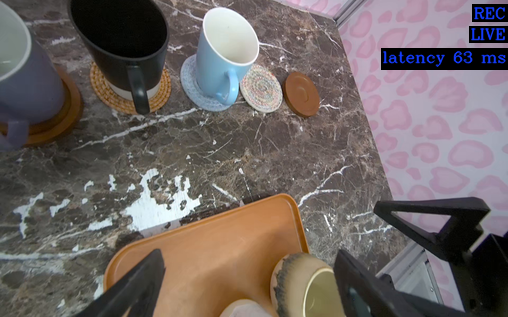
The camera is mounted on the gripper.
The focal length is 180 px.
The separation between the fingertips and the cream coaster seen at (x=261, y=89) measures 13.7 inches.
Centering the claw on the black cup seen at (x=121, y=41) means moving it 6.6 inches left and 4.4 inches up.
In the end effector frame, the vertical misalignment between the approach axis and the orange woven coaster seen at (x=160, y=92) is 1.9 inches up.
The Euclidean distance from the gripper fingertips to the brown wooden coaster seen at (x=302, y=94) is 16.4 inches.
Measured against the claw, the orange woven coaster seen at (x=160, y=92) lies left.
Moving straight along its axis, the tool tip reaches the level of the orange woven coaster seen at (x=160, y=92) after 9.6 inches.
